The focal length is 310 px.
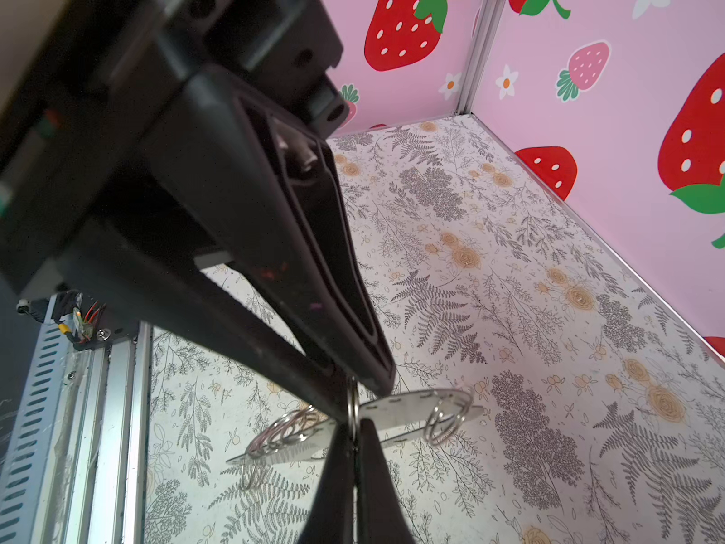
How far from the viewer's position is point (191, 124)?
0.054 m

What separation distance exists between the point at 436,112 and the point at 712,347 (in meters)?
0.673

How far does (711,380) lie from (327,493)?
1.888ft

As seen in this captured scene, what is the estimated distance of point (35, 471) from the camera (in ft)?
1.013

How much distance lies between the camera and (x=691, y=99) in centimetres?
41.0

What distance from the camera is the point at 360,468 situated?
0.242 feet

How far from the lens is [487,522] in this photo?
0.311 m

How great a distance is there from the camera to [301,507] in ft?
1.012

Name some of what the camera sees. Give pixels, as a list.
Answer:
- keyring (354, 405)

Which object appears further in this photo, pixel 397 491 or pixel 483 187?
pixel 483 187

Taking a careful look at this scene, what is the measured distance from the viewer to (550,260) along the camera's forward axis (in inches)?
19.86

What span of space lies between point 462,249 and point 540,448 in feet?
0.900

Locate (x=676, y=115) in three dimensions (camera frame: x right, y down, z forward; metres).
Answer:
(0.438, -0.204, 0.428)

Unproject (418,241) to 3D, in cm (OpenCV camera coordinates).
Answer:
(9.4, -4.9, 51.3)

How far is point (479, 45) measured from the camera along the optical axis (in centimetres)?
68.1

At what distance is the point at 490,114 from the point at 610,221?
0.353 m

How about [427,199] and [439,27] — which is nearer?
[427,199]

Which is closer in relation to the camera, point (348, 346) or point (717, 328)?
point (348, 346)
